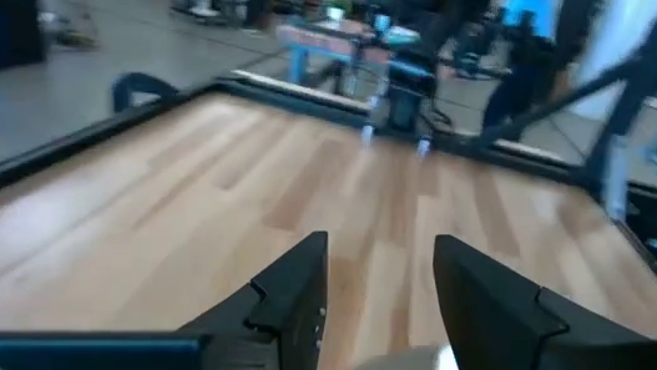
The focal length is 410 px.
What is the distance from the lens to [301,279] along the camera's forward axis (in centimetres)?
7.6

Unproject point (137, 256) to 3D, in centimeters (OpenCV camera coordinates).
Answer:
(-16.6, 6.2, 36.3)

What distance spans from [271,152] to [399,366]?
37.7 centimetres

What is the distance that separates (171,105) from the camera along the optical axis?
2.189 feet

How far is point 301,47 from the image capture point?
5.676ft

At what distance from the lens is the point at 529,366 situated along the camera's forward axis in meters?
0.061

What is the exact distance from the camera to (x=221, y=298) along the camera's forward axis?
336mm

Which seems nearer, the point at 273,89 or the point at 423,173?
the point at 423,173

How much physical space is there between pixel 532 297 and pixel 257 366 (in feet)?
0.162

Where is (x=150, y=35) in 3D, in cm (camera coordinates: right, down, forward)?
(-190.3, -160.3, 441.8)

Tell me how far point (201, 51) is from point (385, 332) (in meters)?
4.441

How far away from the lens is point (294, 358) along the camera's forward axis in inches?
2.62

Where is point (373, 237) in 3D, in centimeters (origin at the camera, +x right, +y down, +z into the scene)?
(5.1, 5.9, 45.3)

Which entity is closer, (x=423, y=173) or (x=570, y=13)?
(x=423, y=173)

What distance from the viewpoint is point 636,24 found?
3.048 metres

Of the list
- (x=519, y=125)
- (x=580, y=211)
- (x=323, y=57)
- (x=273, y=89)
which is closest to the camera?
(x=580, y=211)

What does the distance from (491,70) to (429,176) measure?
159.2cm

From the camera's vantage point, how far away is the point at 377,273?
15.68 inches

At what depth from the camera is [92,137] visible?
20.32 inches

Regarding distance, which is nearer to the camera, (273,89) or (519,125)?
(519,125)

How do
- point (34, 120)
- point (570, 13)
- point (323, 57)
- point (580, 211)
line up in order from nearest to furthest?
point (580, 211) → point (323, 57) → point (570, 13) → point (34, 120)

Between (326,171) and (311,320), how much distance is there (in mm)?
505

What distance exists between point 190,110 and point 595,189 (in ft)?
2.432
